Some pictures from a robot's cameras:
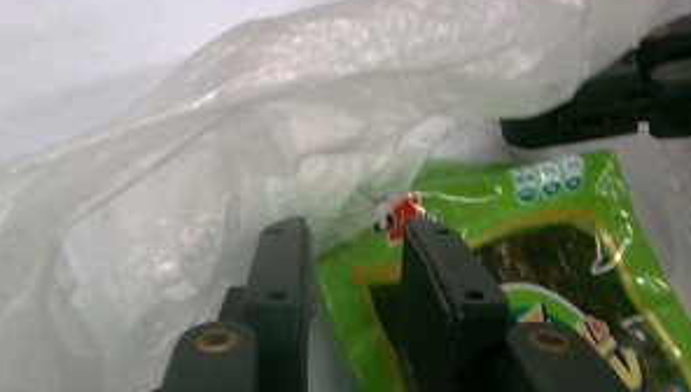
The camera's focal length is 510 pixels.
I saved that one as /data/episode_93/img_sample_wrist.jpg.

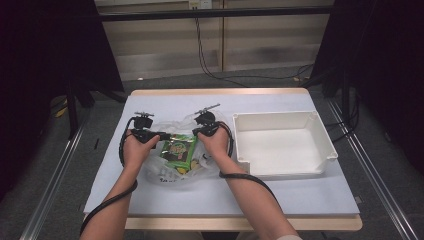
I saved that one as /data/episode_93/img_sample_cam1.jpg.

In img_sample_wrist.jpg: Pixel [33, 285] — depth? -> ~3.6 inches
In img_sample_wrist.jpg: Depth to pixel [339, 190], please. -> ~4.5 inches
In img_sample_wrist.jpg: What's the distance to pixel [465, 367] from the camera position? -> ~2.8 inches
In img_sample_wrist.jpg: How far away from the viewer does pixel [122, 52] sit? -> ~5.9 inches
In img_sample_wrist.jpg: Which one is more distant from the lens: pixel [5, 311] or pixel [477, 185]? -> Pixel [477, 185]
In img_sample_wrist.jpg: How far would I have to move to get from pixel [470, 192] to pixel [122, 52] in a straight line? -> ~4.3 inches
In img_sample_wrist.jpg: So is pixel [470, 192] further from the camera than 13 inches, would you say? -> No
